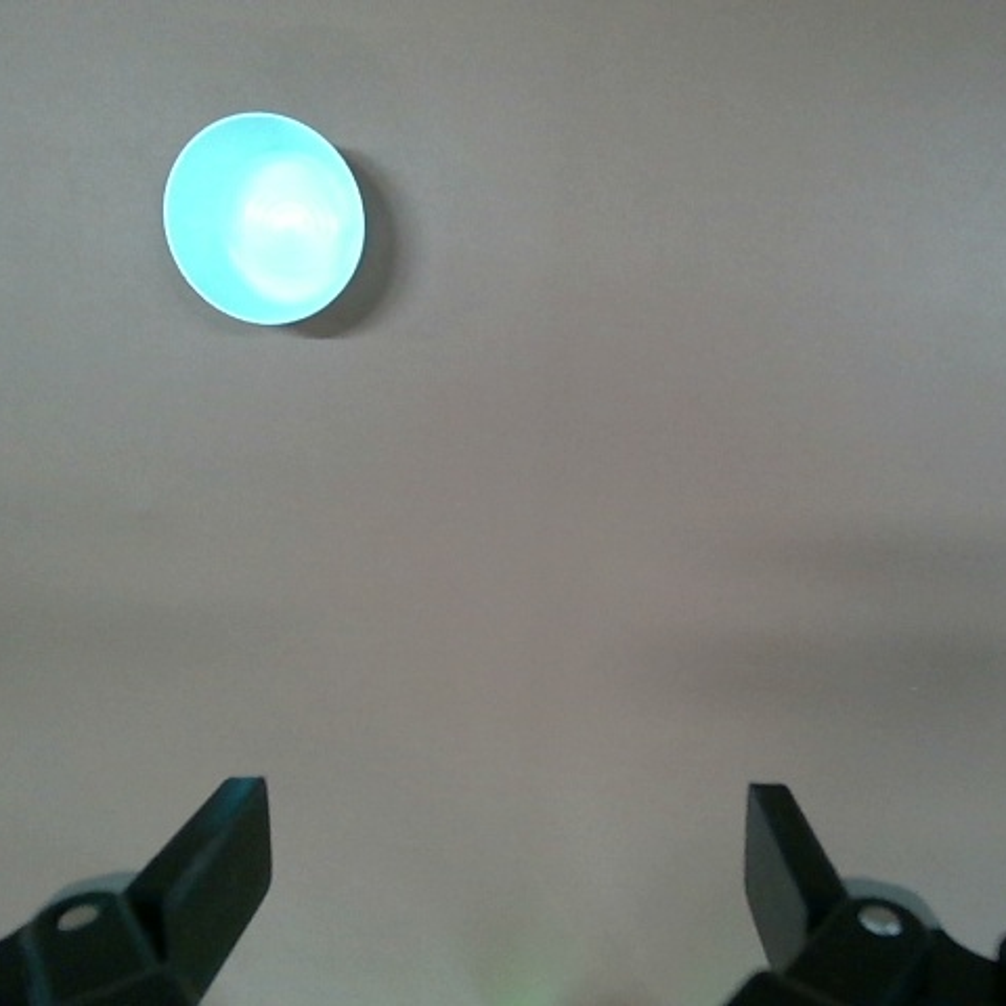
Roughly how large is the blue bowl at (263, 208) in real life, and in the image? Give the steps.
Physical size ≈ 12.1 cm
Edges: (264, 114), (264, 323)
Size in pixels = 323 - 114 = 209 px
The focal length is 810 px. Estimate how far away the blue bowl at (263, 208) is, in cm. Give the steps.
Distance = focal length · physical size / size in pixels = 810 · 12.1 / 209 = 46.9 cm
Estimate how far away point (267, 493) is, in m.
0.557
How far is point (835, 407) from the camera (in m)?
0.536
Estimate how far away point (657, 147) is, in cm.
50.5
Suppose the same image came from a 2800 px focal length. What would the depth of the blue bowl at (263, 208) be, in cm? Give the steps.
Distance = focal length · physical size / size in pixels = 2800 · 12.1 / 209 = 162.1 cm
